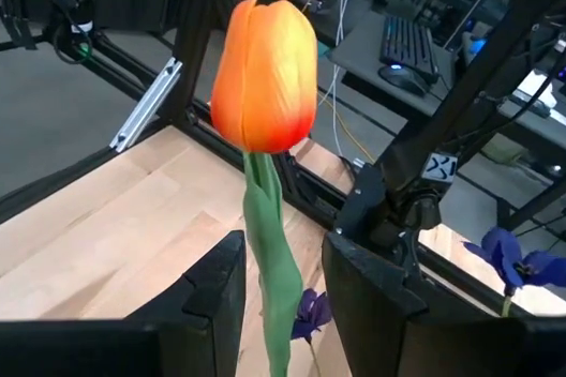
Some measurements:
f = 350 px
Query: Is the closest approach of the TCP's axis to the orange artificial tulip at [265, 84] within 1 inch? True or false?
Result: False
